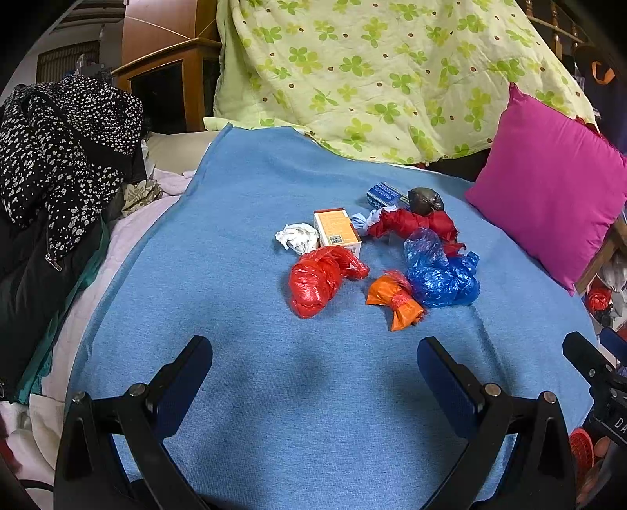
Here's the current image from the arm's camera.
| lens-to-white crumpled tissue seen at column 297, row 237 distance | 32 centimetres |
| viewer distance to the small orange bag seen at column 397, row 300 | 26 centimetres |
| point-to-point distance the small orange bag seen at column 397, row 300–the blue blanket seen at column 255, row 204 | 31 centimetres |
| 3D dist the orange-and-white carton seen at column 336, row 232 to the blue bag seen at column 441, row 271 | 14 centimetres |
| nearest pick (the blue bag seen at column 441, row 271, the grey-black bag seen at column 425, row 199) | The blue bag |
